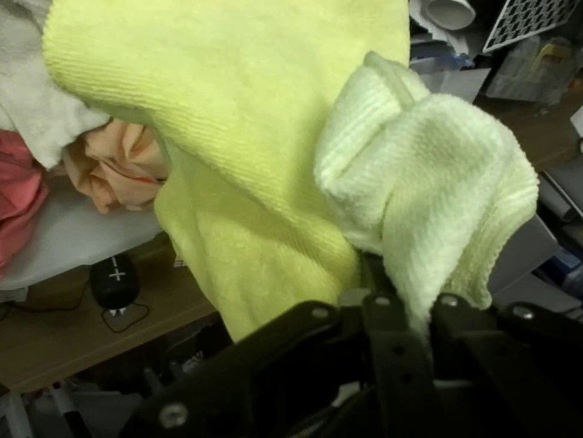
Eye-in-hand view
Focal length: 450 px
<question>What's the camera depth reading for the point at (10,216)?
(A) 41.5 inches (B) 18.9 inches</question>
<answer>(B)</answer>
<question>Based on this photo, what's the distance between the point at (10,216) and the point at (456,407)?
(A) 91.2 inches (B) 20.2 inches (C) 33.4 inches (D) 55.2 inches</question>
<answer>(B)</answer>
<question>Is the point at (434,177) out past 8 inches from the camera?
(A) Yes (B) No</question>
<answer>(B)</answer>
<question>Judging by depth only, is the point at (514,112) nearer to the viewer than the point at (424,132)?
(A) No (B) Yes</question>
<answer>(A)</answer>
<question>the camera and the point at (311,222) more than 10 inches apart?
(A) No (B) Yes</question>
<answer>(A)</answer>
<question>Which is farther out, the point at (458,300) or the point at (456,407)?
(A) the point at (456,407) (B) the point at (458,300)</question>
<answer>(B)</answer>
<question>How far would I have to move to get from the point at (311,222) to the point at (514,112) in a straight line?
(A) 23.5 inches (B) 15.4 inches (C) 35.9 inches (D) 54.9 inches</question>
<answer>(D)</answer>
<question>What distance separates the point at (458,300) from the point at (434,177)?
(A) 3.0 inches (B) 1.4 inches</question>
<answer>(B)</answer>
